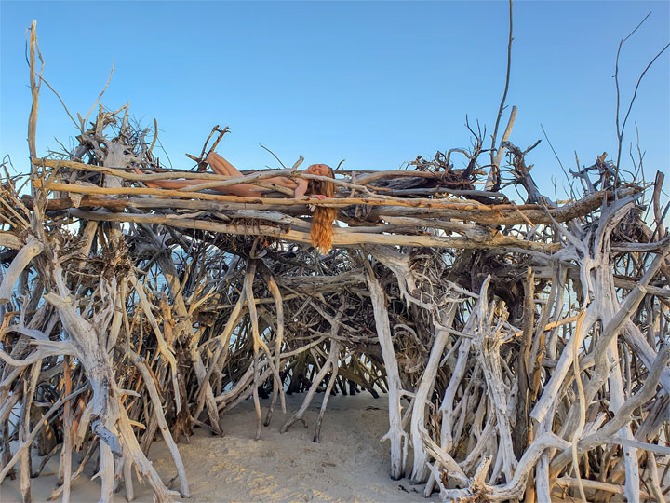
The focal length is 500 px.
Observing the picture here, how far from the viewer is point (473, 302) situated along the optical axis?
463cm

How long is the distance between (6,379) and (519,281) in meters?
4.02

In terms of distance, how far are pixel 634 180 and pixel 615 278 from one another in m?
0.73

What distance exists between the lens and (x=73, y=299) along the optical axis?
324cm

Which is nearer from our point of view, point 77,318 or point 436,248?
point 77,318

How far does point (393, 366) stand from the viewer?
4359 mm

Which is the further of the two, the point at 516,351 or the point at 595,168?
the point at 516,351

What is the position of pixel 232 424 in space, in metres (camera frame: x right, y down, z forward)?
(-1.11, 1.86, 5.35)

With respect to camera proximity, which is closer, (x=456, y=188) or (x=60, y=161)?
(x=60, y=161)

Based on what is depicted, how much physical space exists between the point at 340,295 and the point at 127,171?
2638mm

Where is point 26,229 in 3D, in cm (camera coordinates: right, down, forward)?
(-193, -14, 312)

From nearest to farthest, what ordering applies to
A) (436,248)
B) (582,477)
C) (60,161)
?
(60,161) → (582,477) → (436,248)

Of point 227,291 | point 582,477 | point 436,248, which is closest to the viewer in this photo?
point 582,477

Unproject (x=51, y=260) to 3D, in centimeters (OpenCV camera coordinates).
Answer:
(-182, 6, 320)

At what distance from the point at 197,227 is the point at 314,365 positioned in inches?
143

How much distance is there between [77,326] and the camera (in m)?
3.17

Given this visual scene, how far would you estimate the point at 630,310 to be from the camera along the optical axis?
8.03 ft

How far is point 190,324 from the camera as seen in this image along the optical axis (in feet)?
15.5

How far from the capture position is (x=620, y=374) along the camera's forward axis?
9.75 ft

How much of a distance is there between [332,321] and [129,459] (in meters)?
2.31

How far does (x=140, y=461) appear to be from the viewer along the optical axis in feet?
10.9

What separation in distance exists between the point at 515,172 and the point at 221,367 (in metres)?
3.28

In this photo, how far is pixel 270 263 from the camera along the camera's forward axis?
18.1 feet
